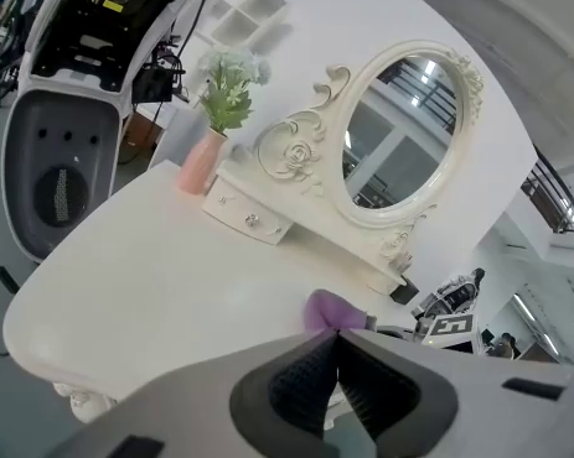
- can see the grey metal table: No.
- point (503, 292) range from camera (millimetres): 2108
